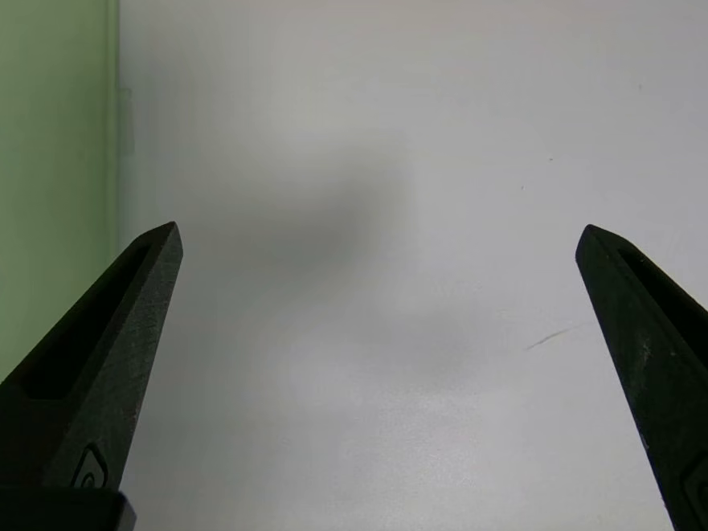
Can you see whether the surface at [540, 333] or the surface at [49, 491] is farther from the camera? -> The surface at [540, 333] is further away.
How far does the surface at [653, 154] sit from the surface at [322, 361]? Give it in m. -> My estimate is 0.192 m.
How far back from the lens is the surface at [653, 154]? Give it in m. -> It's 0.263 m away.
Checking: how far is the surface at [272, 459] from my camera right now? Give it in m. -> 0.237 m from the camera.
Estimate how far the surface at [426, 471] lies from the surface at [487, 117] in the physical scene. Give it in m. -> Somewhere around 0.171 m.
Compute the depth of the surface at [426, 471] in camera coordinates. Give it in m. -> Roughly 0.244 m.
